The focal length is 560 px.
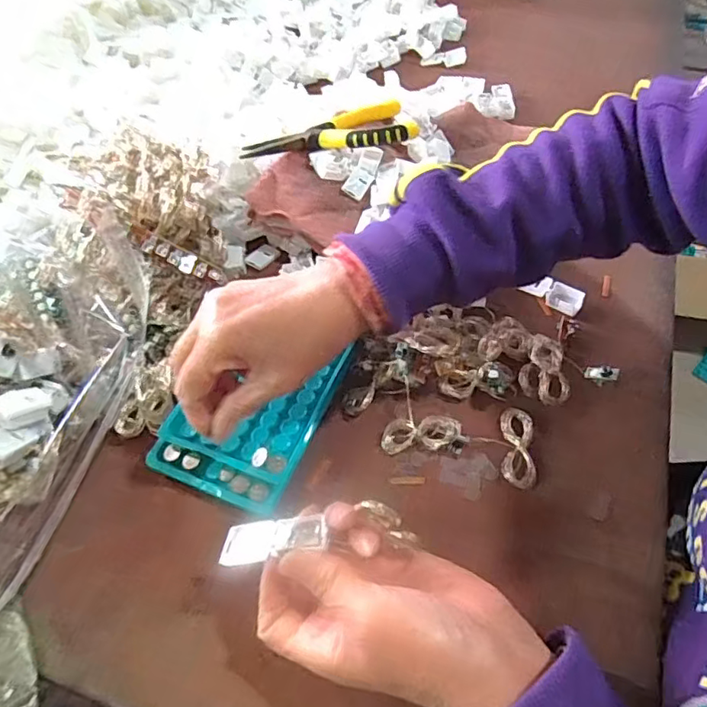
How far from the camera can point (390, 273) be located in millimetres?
300

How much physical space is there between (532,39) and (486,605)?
696 mm

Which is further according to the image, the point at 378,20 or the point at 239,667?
the point at 378,20

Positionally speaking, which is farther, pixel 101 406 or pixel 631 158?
pixel 101 406

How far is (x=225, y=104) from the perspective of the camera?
59.7cm

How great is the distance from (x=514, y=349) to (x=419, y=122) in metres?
0.268

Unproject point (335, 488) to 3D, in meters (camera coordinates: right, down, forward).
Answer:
(-0.010, 0.084, 0.370)

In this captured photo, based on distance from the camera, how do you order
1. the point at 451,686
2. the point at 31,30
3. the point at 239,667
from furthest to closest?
the point at 31,30 → the point at 239,667 → the point at 451,686

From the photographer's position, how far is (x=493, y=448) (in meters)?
0.369

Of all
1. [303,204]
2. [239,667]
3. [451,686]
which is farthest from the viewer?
[303,204]

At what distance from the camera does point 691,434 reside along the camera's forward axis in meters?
1.133

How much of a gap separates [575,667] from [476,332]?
0.731ft

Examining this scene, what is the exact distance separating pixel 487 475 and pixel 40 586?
276 mm

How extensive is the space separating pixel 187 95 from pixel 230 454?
1.432ft

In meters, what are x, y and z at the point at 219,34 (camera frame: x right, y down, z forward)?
(-0.171, -0.408, 0.693)

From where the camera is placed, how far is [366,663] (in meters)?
0.257

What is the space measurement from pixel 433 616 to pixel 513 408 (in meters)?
0.162

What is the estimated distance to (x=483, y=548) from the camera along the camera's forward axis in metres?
0.338

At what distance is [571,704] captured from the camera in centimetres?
24.0

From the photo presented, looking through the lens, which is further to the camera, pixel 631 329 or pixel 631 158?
pixel 631 329

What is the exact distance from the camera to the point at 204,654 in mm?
338

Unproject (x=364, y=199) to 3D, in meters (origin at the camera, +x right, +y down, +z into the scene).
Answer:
(0.010, -0.135, 0.478)

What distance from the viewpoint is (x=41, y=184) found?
55.2 cm
